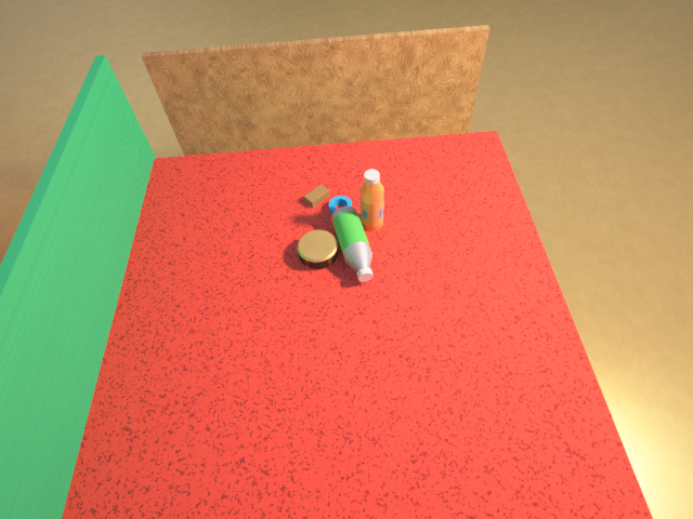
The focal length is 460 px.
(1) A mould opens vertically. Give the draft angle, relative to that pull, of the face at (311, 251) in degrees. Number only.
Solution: 90
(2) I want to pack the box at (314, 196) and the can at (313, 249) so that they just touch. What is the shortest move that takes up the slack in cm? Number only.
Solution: 9
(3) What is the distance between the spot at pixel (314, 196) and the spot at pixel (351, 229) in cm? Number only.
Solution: 16
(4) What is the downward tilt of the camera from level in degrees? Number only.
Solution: 54
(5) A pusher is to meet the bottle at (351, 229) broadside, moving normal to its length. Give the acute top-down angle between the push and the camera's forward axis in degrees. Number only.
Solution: 75
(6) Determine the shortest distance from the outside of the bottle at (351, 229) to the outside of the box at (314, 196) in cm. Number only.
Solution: 7
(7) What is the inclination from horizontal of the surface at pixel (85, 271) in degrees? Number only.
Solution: 90
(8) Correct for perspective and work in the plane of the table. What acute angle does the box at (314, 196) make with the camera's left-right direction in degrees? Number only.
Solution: 44
